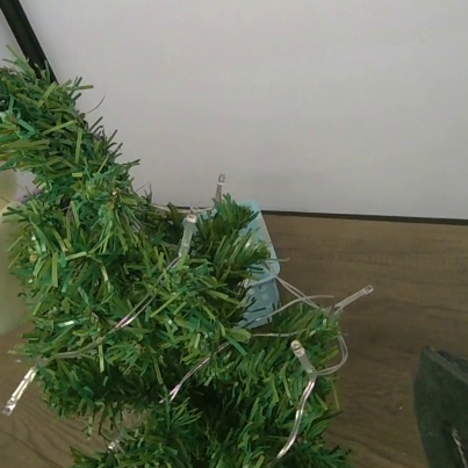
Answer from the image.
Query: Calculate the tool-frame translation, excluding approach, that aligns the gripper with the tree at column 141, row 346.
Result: left 2.6 centimeters, down 6.4 centimeters
